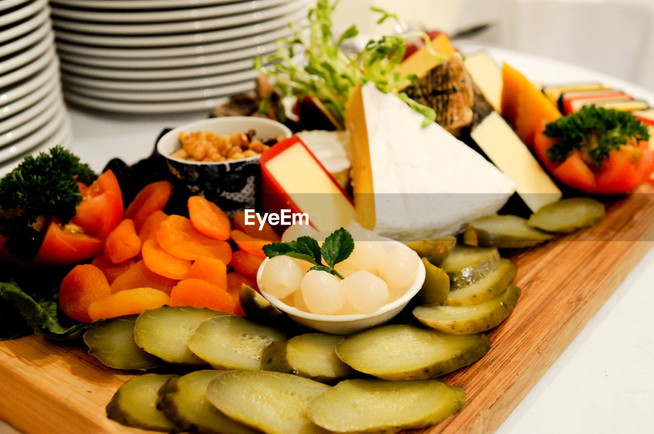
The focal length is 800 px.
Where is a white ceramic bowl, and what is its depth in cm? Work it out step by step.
Pixel: (348, 319)
Edges: (275, 307), (417, 292)
Size in pixels = sqrt((417 - 275)^2 + (307 - 292)^2) = 143 px
Physical size: about 7.4 cm
Depth = focal length * physical size / size in pixels = 800 * 7.4 / 143 = 41.4 cm
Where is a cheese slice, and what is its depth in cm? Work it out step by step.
Pixel: (416, 172)
Edges: (345, 118), (480, 216)
Size in pixels = sqrt((480 - 345)^2 + (216 - 118)^2) = 167 px
Physical size: about 10.6 cm
Depth = focal length * physical size / size in pixels = 800 * 10.6 / 167 = 50.8 cm
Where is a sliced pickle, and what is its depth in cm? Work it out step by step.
Pixel: (409, 352)
Edges: (336, 353), (489, 347)
Size in pixels = sqrt((489 - 336)^2 + (353 - 347)^2) = 153 px
Physical size: about 7.7 cm
Depth = focal length * physical size / size in pixels = 800 * 7.7 / 153 = 40.3 cm
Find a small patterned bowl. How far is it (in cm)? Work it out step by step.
Pixel: (222, 174)
Edges: (170, 171), (292, 135)
Size in pixels = sqrt((292 - 170)^2 + (171 - 135)^2) = 127 px
Physical size: about 8.1 cm
Depth = focal length * physical size / size in pixels = 800 * 8.1 / 127 = 51.0 cm
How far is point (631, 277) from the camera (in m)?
0.49
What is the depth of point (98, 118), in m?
0.72
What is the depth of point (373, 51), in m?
0.56
